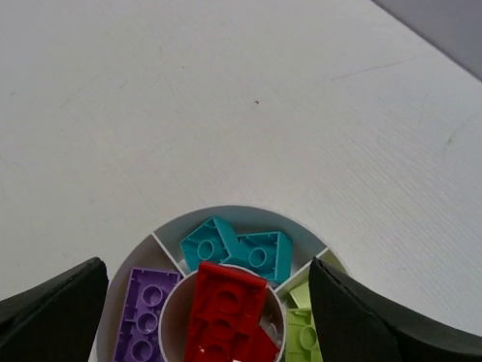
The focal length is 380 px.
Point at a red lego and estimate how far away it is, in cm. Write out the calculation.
Pixel: (230, 295)
Endpoints: (190, 320), (257, 332)
Size in pixels = √((257 - 190)² + (332 - 320)²) = 68 px
Actual size ≈ 3.3 cm
Distance from the camera = focal length × actual size / size in pixels = 380 × 3.3 / 68 = 18.4 cm
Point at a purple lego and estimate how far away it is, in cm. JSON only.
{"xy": [138, 358], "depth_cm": 21.7}
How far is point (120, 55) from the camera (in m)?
0.40
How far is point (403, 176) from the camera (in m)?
0.32
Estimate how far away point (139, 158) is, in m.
0.36
